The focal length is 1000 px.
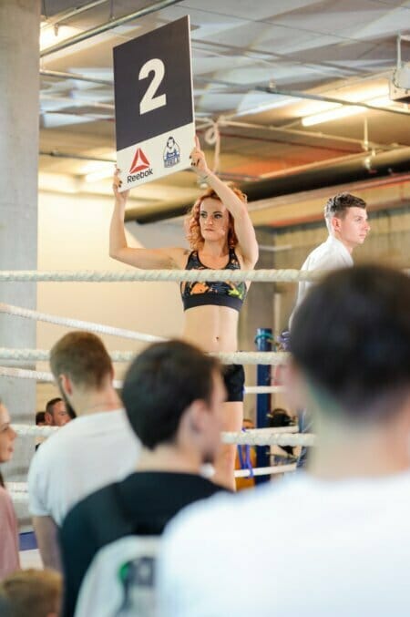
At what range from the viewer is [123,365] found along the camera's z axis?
10672mm

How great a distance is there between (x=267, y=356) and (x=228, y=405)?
16.5 inches

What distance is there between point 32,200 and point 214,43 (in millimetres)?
2345

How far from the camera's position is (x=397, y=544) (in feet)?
2.53

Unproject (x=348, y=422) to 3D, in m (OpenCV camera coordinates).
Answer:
(0.12, 0.09, 0.83)

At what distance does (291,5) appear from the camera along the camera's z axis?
6445 mm

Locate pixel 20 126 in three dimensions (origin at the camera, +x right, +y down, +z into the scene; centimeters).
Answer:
(-102, -101, 554)

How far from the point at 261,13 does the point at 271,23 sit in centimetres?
20

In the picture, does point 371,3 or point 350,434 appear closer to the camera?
point 350,434

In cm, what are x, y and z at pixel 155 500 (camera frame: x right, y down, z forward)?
(-6, 25, 130)

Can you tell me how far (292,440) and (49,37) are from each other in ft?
15.9

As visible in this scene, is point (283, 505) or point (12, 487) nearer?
point (283, 505)

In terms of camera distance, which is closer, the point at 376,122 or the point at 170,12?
the point at 170,12

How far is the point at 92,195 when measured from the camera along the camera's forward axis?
12102 mm

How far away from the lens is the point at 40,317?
395cm

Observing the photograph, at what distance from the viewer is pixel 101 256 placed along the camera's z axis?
1194 centimetres

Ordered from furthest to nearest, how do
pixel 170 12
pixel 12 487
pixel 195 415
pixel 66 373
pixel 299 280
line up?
1. pixel 170 12
2. pixel 12 487
3. pixel 299 280
4. pixel 66 373
5. pixel 195 415

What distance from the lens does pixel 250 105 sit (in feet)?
29.2

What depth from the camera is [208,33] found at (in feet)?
22.9

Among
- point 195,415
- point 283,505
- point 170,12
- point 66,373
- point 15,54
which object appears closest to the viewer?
point 283,505

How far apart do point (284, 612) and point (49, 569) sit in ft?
4.01

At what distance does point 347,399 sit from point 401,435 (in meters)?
0.05

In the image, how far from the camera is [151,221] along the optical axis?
1199 cm
